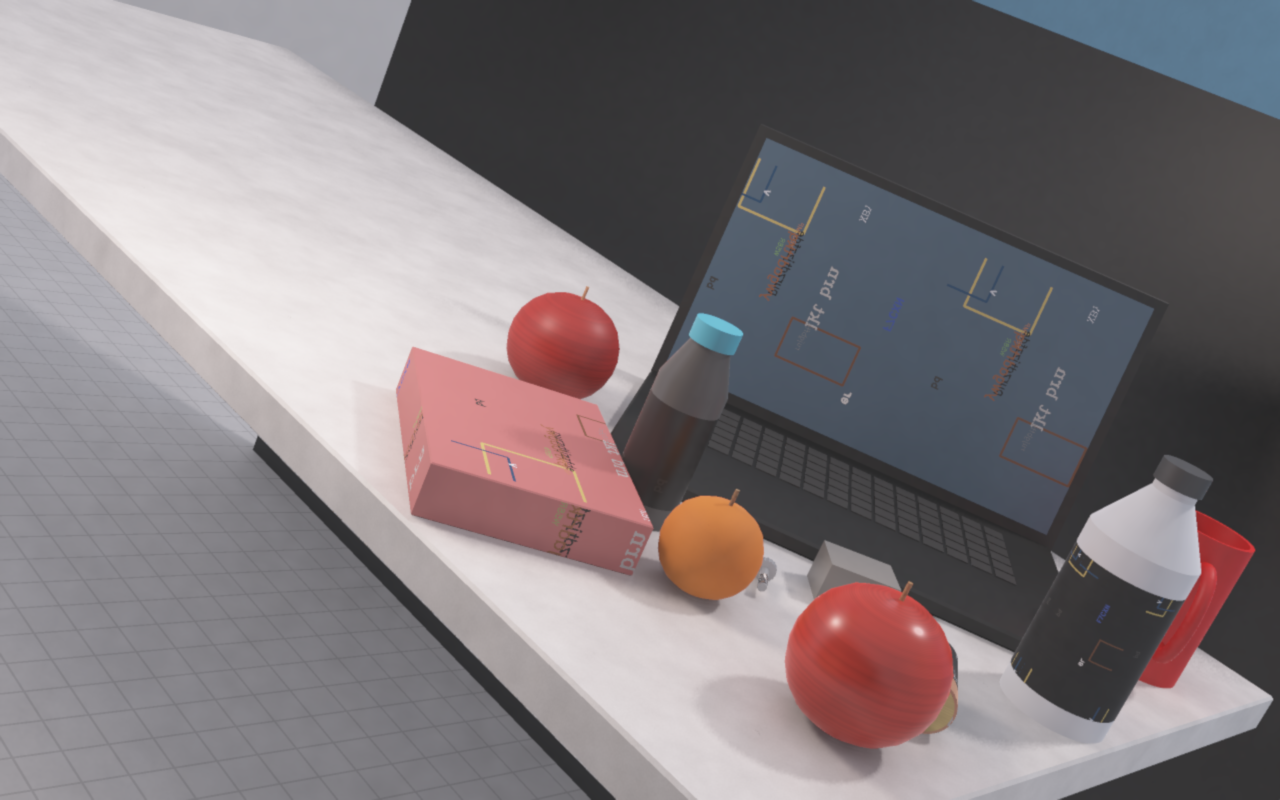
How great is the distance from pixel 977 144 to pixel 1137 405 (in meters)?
0.32

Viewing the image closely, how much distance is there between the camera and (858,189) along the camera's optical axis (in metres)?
1.14

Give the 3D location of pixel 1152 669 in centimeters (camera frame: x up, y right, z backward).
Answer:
(-18.6, 35.3, -97.7)

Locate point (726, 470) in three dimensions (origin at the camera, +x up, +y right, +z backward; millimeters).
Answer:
(-50, 61, -1001)

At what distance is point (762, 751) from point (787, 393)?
1.699 feet

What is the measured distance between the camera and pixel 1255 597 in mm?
1251

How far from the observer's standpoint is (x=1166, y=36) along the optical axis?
4.23 metres

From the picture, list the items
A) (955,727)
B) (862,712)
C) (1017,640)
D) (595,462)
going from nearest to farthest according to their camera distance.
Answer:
(862,712) → (955,727) → (595,462) → (1017,640)

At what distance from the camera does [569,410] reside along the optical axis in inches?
36.05

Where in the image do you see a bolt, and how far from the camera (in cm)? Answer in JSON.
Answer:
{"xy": [766, 573], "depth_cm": 85.6}

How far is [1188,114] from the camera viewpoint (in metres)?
1.31

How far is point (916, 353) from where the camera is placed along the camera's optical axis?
45.21 inches

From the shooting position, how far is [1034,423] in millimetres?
1145

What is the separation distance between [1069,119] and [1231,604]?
1.595ft

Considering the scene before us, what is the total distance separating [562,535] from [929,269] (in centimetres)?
49.1

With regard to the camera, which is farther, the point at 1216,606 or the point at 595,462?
the point at 1216,606

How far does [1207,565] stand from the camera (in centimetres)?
94.2

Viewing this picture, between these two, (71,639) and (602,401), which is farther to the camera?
(71,639)
